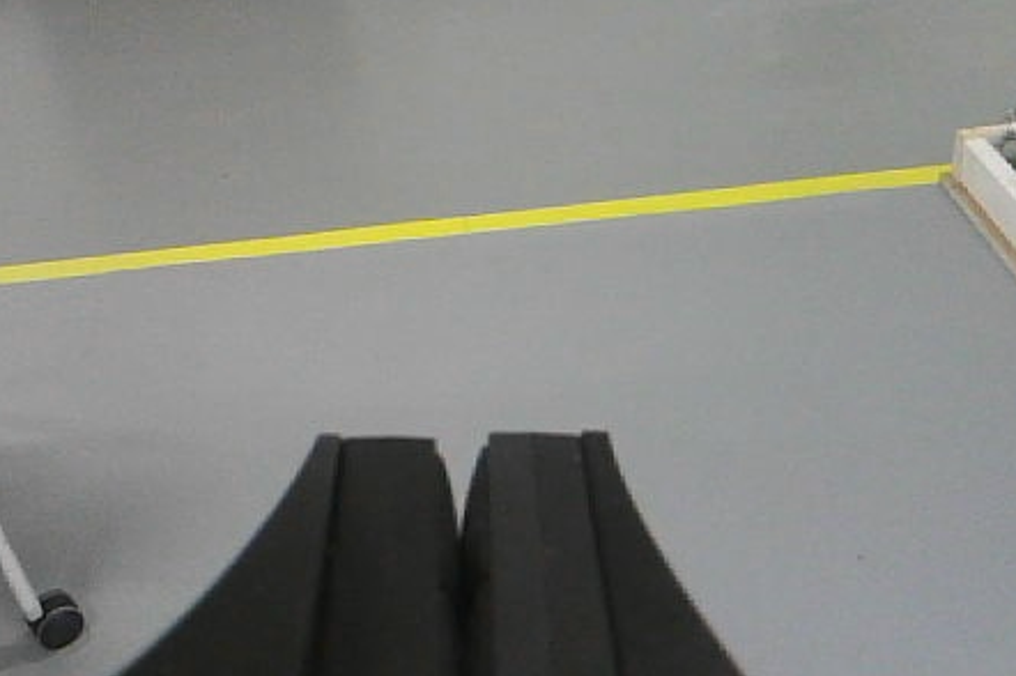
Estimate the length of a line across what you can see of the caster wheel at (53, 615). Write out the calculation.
Physical size ≈ 5.9 cm
Opposite edges: (40, 595), (70, 641)
Apparent size = √((70 - 40)² + (641 - 595)²) = 55 px
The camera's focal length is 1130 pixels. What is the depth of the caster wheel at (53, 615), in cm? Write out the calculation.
Distance from the camera = focal length · physical size / apparent size = 1130 · 5.9 / 55 = 121.2 cm
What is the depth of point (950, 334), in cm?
148.4
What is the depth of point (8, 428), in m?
1.551
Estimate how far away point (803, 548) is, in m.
1.217
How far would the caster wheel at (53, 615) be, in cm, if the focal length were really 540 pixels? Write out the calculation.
Distance from the camera = focal length · physical size / apparent size = 540 · 5.9 / 55 = 57.9 cm
